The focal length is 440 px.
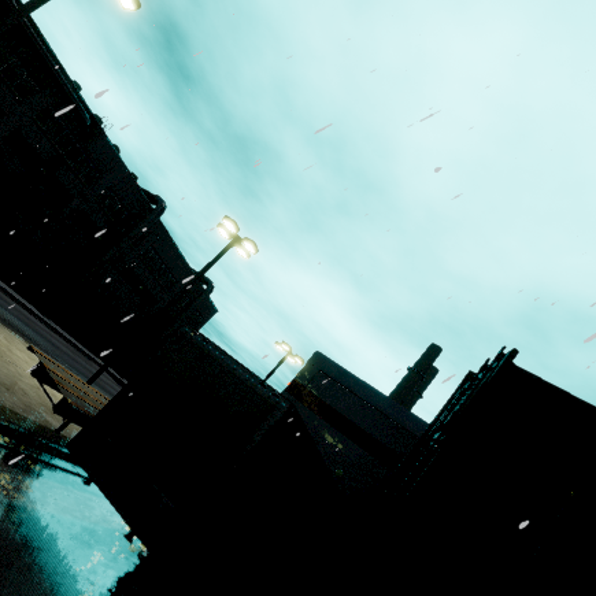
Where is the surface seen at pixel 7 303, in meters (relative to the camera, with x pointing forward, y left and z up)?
(29.21, 19.87, -0.54)

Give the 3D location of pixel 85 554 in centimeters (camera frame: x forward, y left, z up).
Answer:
(710, 373, -450)

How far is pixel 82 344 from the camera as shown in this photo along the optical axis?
46.1m

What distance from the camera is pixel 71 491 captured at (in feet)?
29.9

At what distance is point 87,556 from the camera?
23.1 feet

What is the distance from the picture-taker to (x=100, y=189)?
40481mm

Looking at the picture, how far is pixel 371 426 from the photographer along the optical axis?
25.4 m

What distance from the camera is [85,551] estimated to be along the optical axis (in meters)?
7.19

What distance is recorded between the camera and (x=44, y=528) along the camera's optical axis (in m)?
6.80

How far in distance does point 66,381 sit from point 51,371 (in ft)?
1.69

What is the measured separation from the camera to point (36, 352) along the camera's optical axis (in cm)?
933

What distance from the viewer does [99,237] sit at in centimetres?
4238

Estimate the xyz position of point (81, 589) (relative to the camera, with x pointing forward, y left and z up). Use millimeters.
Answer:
(6050, 3267, -4398)

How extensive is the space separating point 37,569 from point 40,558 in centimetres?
31

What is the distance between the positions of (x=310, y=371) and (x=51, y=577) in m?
22.7
